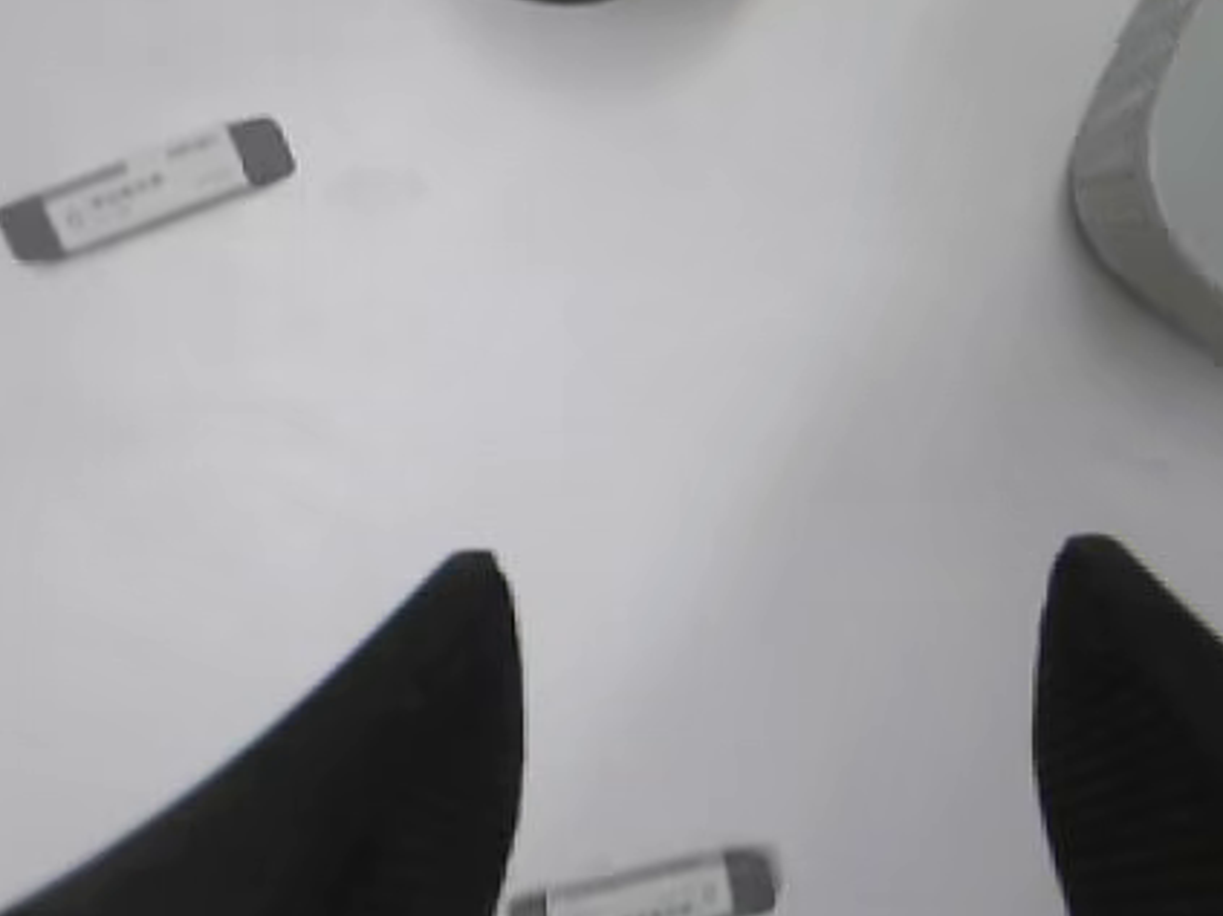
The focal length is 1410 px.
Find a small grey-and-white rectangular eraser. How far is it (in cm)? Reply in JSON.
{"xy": [215, 166], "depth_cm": 33.7}
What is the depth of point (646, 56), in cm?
36.1
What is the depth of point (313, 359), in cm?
35.0
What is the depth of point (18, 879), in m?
0.342
